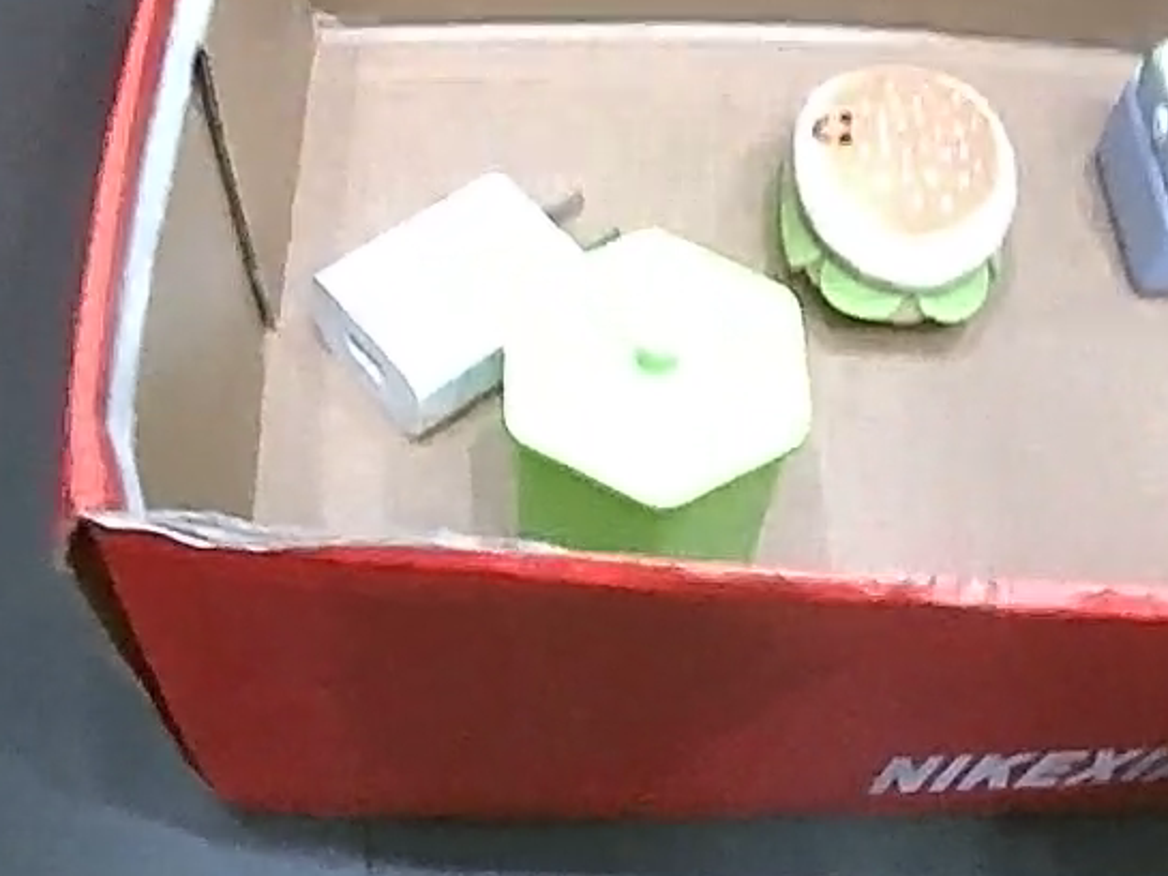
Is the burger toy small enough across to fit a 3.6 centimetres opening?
Nope.
